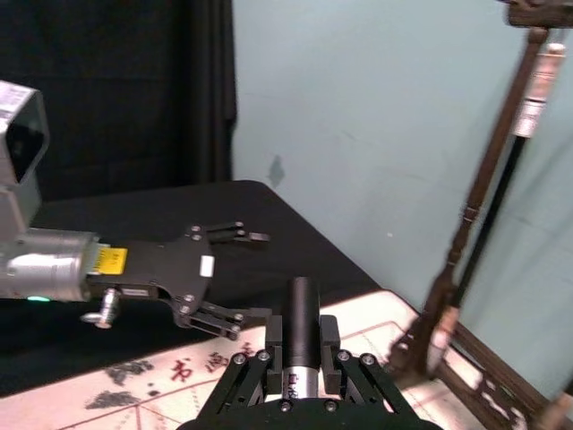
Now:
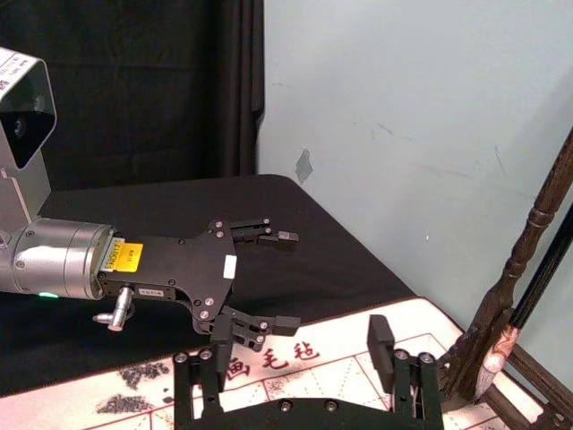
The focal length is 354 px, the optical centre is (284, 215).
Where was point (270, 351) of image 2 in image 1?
[248, 345]
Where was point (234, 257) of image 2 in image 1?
[210, 257]
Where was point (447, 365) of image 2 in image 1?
[405, 346]
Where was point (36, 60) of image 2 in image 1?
[32, 91]
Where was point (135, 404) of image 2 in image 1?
[122, 399]
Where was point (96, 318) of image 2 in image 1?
[84, 318]
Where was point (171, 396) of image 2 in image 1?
[156, 390]
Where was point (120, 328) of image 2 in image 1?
[108, 325]
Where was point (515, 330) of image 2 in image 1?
[455, 309]
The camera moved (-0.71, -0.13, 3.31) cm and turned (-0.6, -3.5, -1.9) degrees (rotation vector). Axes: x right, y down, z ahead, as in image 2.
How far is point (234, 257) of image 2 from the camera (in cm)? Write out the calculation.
In image 1: (210, 257)
Lens distortion: small
Corrected for the turn = (210, 257) rotated by (0.6, 3.5, 1.9) degrees = (231, 251)
Disparity in y = 251 − 257 = -6 px, too small to triangulate
Estimated depth ≈ 27.2 cm
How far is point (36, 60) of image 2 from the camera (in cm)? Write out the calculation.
In image 1: (32, 91)
Lens distortion: small
Corrected for the turn = (32, 91) rotated by (0.6, 3.5, 1.9) degrees = (66, 84)
Disparity in x = 66 − 36 = 30 px
Pixels from centre = 66 − 284 = -218 px
Depth = (focal length × move right − pixels from centre × move ahead) / disparity = (354 × (-0.71) − (-218) × 3.31) / 30 = (-251.34 − (-721.58)) / 30 = 470.24 / 30 = 15.7 cm
